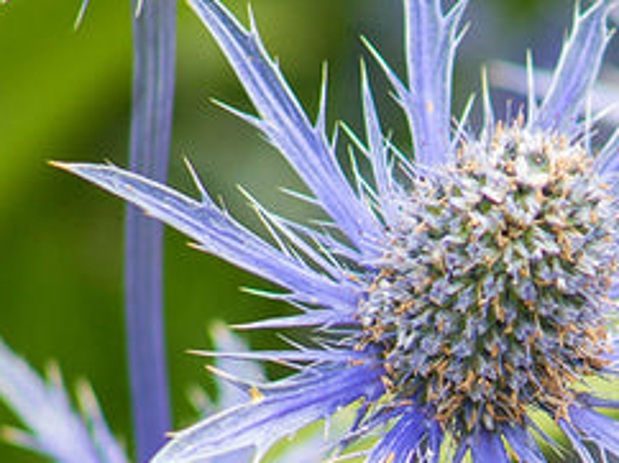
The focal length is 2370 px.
The z-distance from the camera to the textured flower cone at pixel (x=497, y=282) is 16 cm.
The z-distance from the camera to the cone-shaped flower head at pixel (x=484, y=292) is 16 cm.
Going straight from the cone-shaped flower head at pixel (x=484, y=292) to the purple-blue stem at pixel (x=154, y=367) covers 3 cm.
Looking through the camera, the purple-blue stem at pixel (x=154, y=367) is about 17 cm away.
Taking depth into account, the spot at pixel (x=446, y=244) and the spot at pixel (x=546, y=131) are 1 cm apart.
In this image, the depth of the spot at pixel (x=392, y=392) is roughly 16 cm.
The distance from the camera to the spot at pixel (x=405, y=436) is 16 cm.
